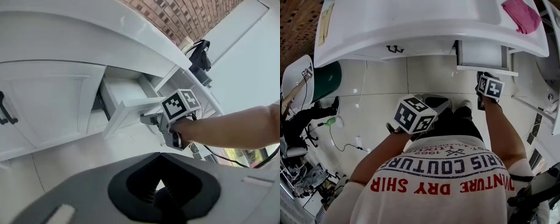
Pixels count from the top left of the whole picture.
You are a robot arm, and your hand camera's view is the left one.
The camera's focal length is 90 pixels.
### Could you estimate how far point <150, 116> is from the camera?
29.4 centimetres

### Answer this for the image: point <159, 149> closer to the camera than point <173, 94>?
No

### Estimate depth: point <227, 51>.
77.1 centimetres

### Distance, point <192, 121> to point <173, 94>?
9.1 centimetres

### What's the 3D distance point <150, 116> to point <159, 149>?
83.0 centimetres

### How far is point <156, 61> from me, looking through this camera?
32.2 centimetres

### Depth estimate for point <164, 61>, please.
33.7 centimetres

### Straight-line distance, point <227, 51> to point <156, 61>?
138.7 centimetres

